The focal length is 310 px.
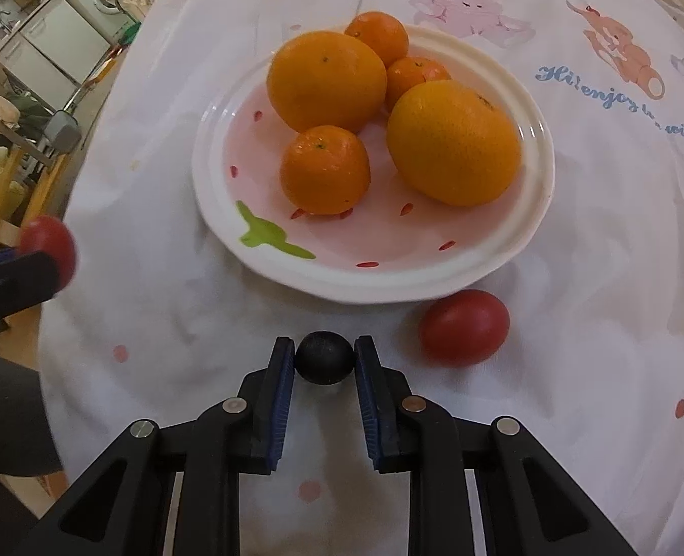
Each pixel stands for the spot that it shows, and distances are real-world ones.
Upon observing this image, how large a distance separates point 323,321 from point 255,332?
3.2cm

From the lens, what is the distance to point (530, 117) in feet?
0.438

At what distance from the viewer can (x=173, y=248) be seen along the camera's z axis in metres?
0.153

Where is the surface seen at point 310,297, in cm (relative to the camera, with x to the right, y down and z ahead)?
(-1.4, 0.9, 14.1)

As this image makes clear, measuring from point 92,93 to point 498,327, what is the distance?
2385mm

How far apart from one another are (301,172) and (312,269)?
4.3cm

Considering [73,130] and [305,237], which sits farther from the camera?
[73,130]

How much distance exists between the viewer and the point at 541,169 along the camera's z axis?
0.408 feet

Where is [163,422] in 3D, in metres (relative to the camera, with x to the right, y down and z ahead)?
(-0.091, 0.076, 0.129)

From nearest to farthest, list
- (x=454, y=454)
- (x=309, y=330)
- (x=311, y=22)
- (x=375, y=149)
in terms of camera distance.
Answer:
(x=454, y=454) < (x=309, y=330) < (x=375, y=149) < (x=311, y=22)

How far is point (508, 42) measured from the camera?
163mm

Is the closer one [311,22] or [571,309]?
[571,309]

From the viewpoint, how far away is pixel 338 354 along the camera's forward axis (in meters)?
0.117

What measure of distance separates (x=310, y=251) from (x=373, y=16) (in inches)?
5.93

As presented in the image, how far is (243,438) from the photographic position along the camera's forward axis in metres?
0.071

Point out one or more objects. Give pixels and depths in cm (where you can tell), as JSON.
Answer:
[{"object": "white oval plate", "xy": [536, 132], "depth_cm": 13.0}, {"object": "tomato", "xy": [464, 328], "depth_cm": 11.2}, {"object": "small dark round berry", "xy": [325, 357], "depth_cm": 11.5}, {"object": "tablecloth", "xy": [614, 245]}]

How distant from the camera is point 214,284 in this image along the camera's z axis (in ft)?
0.482

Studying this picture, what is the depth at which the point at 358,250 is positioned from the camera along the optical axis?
0.144 m
